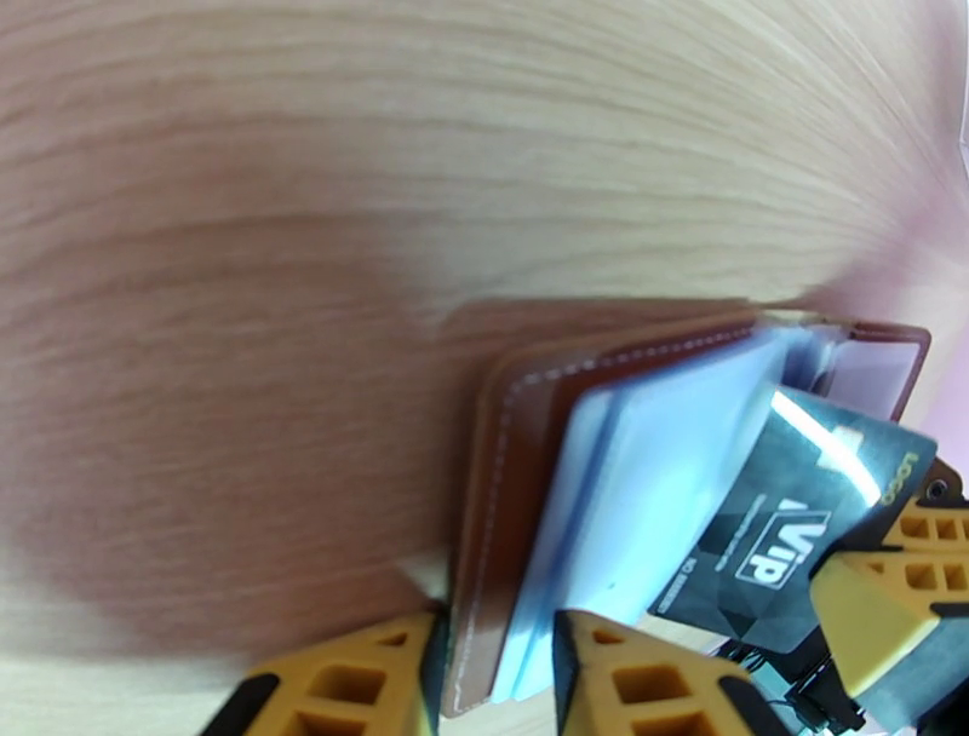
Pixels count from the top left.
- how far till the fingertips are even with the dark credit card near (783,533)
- 20 mm.
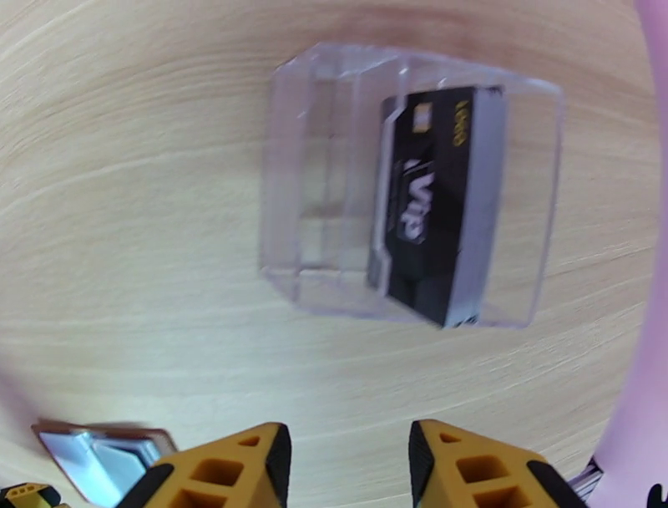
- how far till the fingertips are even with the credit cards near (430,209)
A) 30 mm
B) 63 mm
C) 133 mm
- B)
